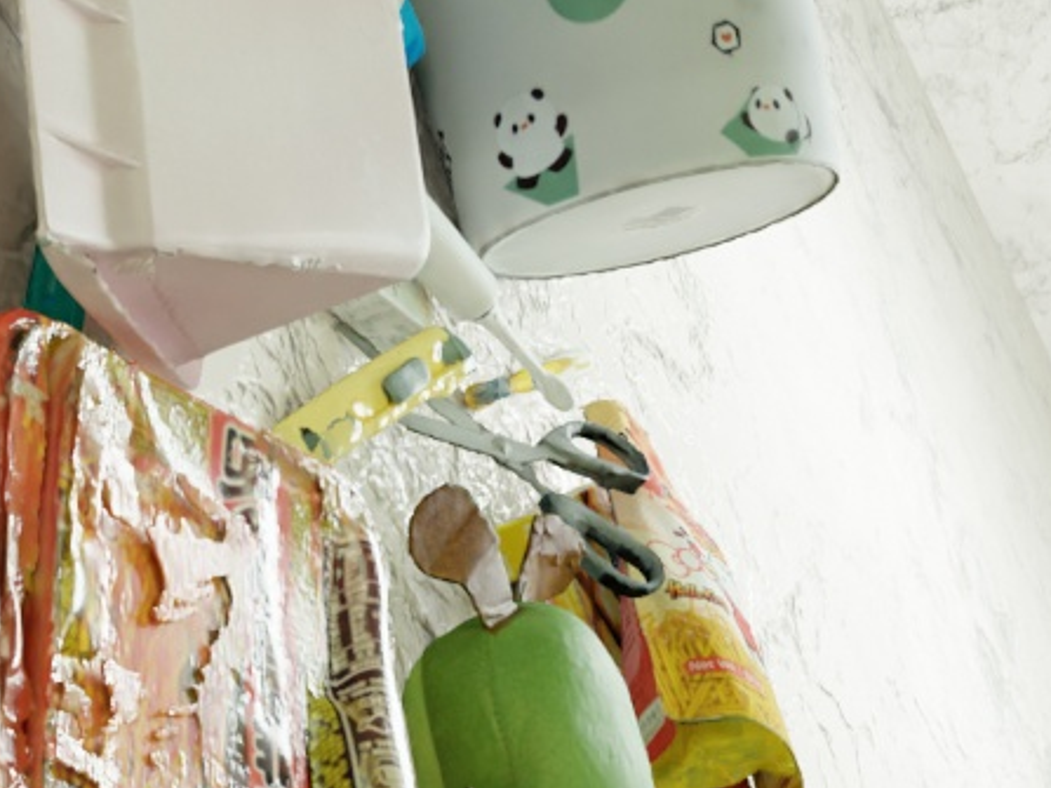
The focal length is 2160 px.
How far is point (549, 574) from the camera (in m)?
0.994
